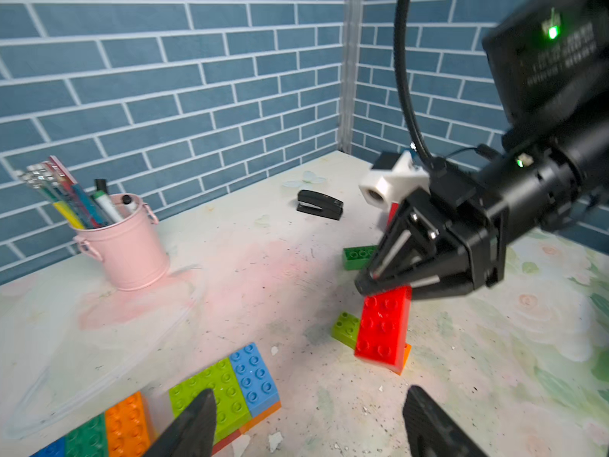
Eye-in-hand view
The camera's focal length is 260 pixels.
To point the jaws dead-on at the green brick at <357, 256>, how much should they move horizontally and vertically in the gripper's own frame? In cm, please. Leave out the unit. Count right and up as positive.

[7.9, -12.1]

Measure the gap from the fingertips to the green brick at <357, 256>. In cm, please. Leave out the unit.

34.1

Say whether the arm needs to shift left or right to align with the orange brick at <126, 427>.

left

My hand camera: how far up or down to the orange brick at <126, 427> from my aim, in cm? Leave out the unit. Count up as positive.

-16.2

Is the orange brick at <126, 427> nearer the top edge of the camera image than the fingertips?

no

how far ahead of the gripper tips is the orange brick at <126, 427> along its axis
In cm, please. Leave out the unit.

7.9

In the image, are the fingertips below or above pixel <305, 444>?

above

